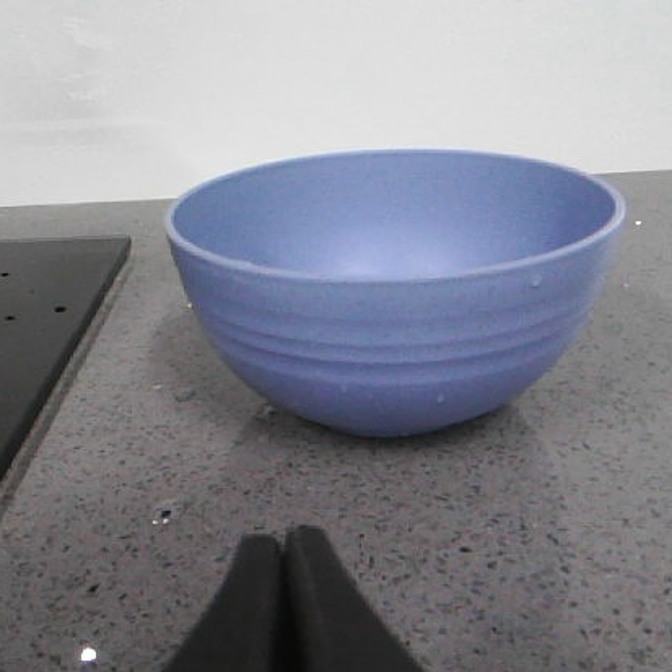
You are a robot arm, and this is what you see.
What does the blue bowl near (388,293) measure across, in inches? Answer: About 4.8 inches across.
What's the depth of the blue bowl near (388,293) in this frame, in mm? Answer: It's 201 millimeters away.
